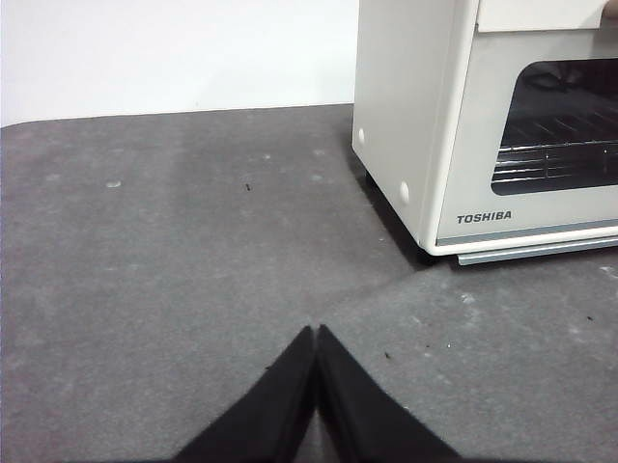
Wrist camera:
depth reading for pixel x=208, y=40: 64.0 centimeters
pixel x=384, y=332 to pixel x=268, y=352 straight line: 7.8 centimeters
distance from camera to pixel x=347, y=192: 46.4 centimeters
foreground pick, pixel x=508, y=402 vs pixel x=450, y=199: pixel x=508, y=402
camera-to-pixel x=384, y=332 distance: 29.3 centimeters
